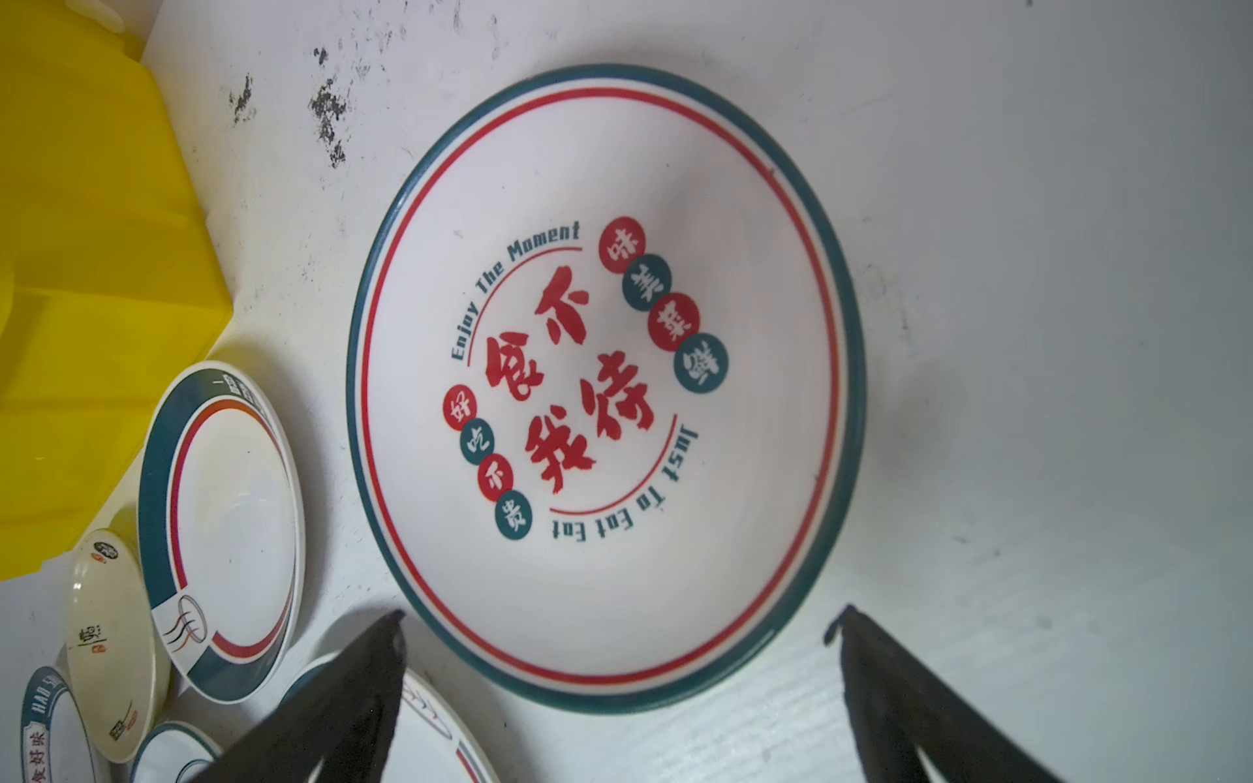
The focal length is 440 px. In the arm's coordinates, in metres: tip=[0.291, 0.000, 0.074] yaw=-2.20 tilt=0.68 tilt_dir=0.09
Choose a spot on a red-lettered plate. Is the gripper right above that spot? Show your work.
Red-lettered plate: at (604, 387)
Going straight down, the gripper lands at: (703, 552)
Offset right in the image ≈ -0.036 m
Offset up in the image ≈ 0.052 m
Image right, in the arm's axes = (cos(yaw), sin(yaw)) = (cos(-2.20), sin(-2.20)) = (-0.589, -0.808)
Image up, in the arm's axes = (-sin(yaw), cos(yaw)) = (0.808, -0.589)
Move = offset right * image right + offset up * image up = -0.036 * (-0.589, -0.808) + 0.052 * (0.808, -0.589) = (0.063, -0.002) m
Target = tip + move = (0.291, 0.000) + (0.063, -0.002) = (0.354, -0.002) m
Distance to move = sqrt(0.063^2 + (-0.002)^2) = 0.063 m
Lined up (within 0.02 m)? 0.063 >= 0.02, so no
